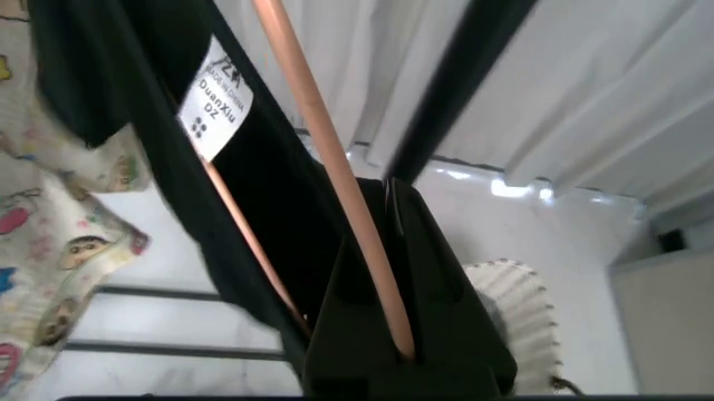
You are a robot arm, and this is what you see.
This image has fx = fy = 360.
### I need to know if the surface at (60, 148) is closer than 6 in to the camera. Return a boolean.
False

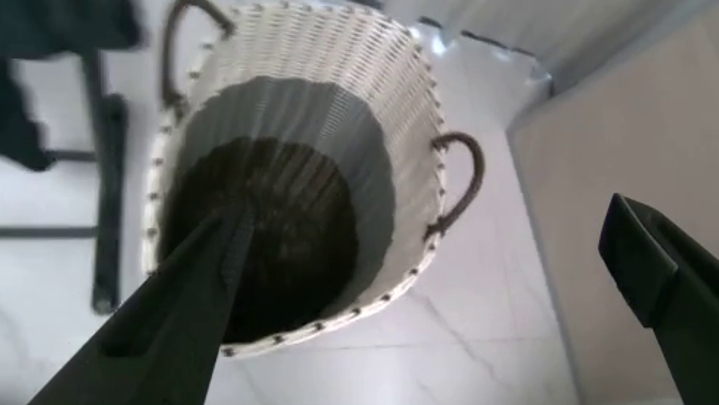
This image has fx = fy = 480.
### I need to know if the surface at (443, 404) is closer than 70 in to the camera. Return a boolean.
True

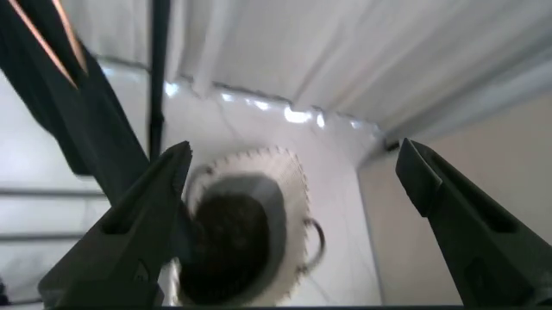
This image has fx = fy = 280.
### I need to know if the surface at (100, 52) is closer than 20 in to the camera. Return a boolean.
False

